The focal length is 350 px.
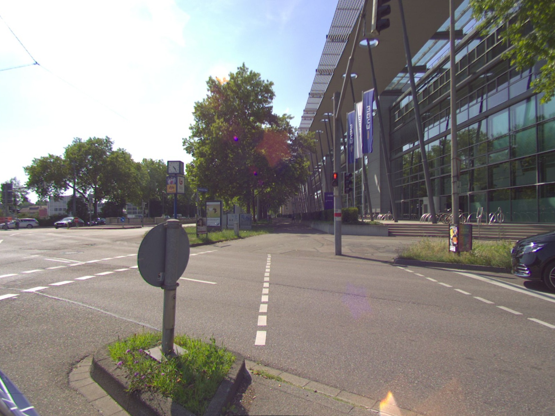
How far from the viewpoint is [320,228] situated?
29407 millimetres

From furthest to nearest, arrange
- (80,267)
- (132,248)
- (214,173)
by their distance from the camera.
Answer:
1. (214,173)
2. (132,248)
3. (80,267)

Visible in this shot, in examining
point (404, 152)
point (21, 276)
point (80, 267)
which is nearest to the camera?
point (21, 276)

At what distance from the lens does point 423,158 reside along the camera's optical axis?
2525cm

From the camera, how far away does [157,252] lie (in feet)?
47.7

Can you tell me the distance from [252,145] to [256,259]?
76.7 ft

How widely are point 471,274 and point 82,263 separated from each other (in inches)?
444

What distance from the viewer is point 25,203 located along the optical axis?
60131 mm

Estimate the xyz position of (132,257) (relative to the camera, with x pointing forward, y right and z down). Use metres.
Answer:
(12.68, -5.34, 1.75)

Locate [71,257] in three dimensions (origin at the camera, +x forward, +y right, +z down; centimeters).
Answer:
(1237, -742, 172)

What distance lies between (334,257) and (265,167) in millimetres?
25751

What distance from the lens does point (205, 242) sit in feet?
60.4

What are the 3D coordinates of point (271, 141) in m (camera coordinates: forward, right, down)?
(36.78, -0.68, -6.86)

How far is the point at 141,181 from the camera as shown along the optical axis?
257ft

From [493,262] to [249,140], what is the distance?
27.8 meters

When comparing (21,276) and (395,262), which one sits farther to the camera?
(395,262)

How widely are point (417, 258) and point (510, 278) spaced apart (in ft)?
10.0

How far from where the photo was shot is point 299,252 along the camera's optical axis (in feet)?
47.2

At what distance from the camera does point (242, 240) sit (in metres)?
20.4

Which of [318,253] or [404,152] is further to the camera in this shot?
[404,152]

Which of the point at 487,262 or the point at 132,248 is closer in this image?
the point at 487,262

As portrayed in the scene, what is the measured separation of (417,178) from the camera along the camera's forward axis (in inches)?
1615

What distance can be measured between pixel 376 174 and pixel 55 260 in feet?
150
